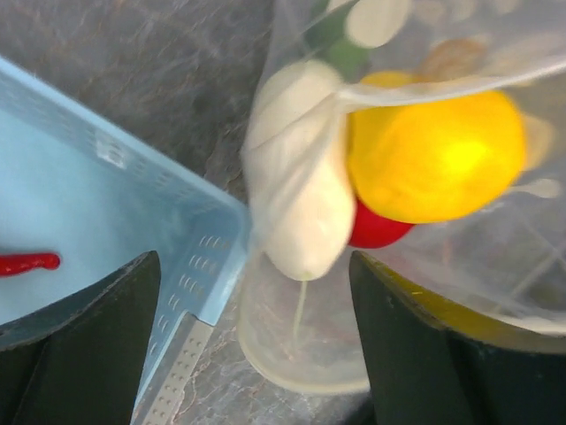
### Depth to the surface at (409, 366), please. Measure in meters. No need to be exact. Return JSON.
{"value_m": 0.09}

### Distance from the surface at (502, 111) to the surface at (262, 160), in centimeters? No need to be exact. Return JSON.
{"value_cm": 11}

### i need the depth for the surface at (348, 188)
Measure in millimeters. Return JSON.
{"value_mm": 189}

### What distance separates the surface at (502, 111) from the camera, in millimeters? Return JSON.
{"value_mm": 162}

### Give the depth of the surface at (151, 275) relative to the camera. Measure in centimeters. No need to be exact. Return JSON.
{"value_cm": 13}

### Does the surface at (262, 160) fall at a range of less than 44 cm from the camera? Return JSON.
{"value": true}

